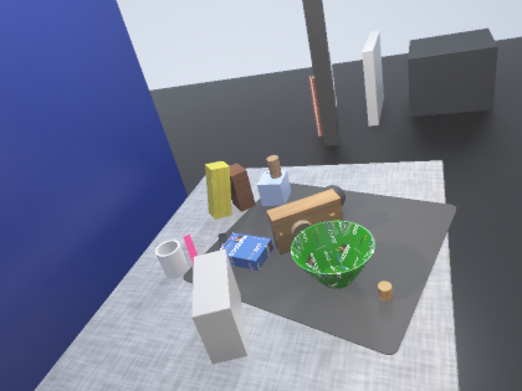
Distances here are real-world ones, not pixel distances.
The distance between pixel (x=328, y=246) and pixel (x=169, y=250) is 0.34 m.
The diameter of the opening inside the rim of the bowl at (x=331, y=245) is 0.14 m.
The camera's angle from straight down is 59 degrees.
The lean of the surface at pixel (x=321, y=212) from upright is 1 degree.
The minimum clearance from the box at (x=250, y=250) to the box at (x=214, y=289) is 0.06 m.
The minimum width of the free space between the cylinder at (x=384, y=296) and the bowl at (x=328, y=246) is 0.03 m.
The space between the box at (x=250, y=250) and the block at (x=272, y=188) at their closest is 0.14 m.
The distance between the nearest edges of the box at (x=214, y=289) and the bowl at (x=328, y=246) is 0.11 m.
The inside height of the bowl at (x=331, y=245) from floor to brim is 0.07 m.
